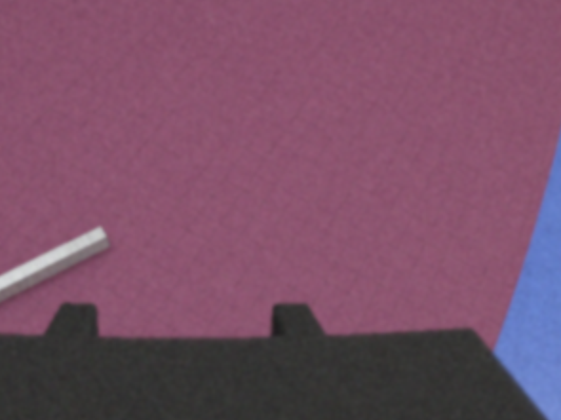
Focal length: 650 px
**Between the point at (485, 305) and the point at (185, 154), how far is it, in cm?**
13.9 cm.

**Could you figure out which of the point at (385, 242) and the point at (406, 78) is farther away?**
The point at (406, 78).

**How far away does the point at (413, 147) sit from the point where this was shot, in cm?**
29.2 cm.

**What distance separates the point at (246, 297) from the point at (111, 101), in cm?**
11.0 cm.

**Where along the depth axis is the point at (185, 154), counting from the camera, in cm?**
27.2 cm.

**How far does the point at (485, 305) lie from the point of view of this shot, in cm?**
25.4 cm.

**Quick one: the point at (111, 101) or the point at (246, 297), which is farther out from the camera?**
The point at (111, 101).

